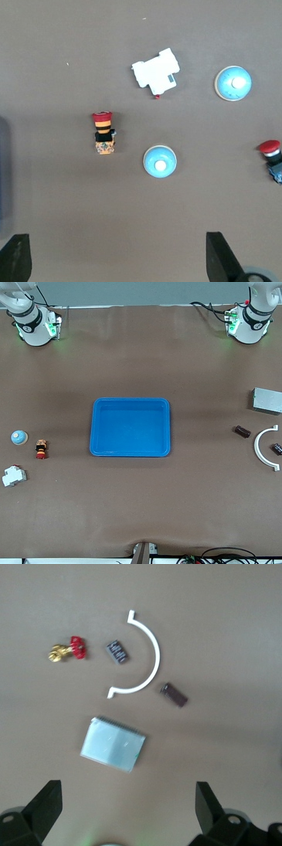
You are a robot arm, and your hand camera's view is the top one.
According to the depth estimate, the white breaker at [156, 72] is 52.5 cm from the camera.
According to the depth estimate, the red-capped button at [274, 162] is 55.5 cm from the camera.
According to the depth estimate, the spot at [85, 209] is 61.3 cm from the camera.
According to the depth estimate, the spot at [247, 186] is 58.9 cm from the camera.
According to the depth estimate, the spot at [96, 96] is 57.1 cm from the camera.
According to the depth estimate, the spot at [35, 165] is 60.0 cm from the camera.
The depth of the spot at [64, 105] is 57.7 cm.
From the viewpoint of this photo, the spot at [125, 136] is 58.3 cm away.
